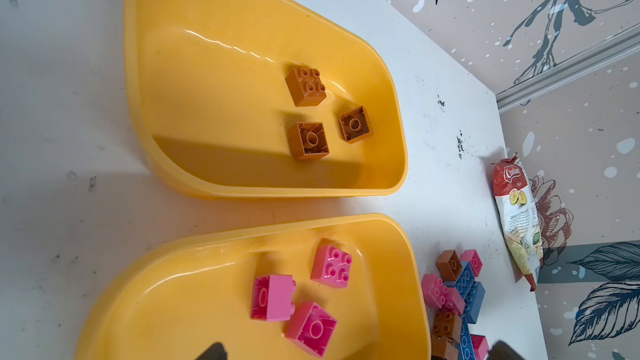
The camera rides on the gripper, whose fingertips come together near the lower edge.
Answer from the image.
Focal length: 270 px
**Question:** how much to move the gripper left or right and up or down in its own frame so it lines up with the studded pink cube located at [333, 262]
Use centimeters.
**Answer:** left by 2.2 cm, down by 7.9 cm

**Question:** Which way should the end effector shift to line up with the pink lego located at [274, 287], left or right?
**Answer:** left

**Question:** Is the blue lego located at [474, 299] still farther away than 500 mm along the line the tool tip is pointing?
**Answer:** nope

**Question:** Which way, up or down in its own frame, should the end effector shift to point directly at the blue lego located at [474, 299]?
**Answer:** down

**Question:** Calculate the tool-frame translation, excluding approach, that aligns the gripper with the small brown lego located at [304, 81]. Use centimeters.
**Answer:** left by 5.5 cm, up by 6.6 cm

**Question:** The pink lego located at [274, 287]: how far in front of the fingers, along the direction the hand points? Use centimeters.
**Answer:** ~9.2 cm

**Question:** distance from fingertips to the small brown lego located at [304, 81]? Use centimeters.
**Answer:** ~25.8 cm

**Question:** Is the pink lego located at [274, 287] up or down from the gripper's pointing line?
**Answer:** down

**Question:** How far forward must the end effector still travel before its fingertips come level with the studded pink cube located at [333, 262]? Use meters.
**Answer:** ~0.145 m

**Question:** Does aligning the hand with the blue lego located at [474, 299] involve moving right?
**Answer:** yep

